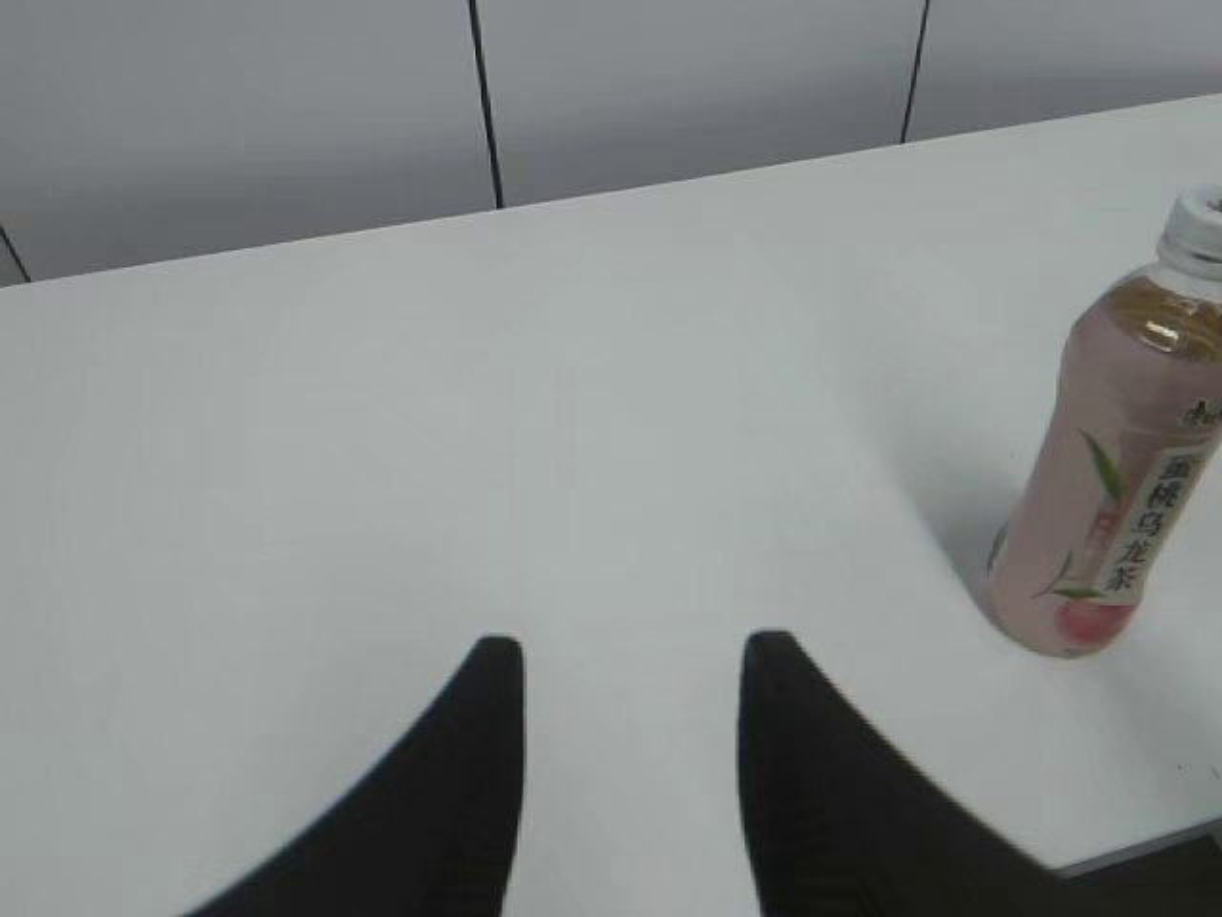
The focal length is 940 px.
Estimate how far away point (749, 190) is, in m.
0.740
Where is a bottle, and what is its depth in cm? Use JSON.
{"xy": [1131, 440], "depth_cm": 33.9}
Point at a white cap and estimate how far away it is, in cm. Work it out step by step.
Pixel: (1194, 224)
Edges: (1191, 188), (1191, 256)
Apparent span = 256 - 188 = 68 px
Actual span ~ 2.2 cm
Distance from the camera = focal length * actual span / apparent span = 940 * 2.2 / 68 = 30.4 cm
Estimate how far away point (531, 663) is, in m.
0.426
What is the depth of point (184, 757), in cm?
39.9
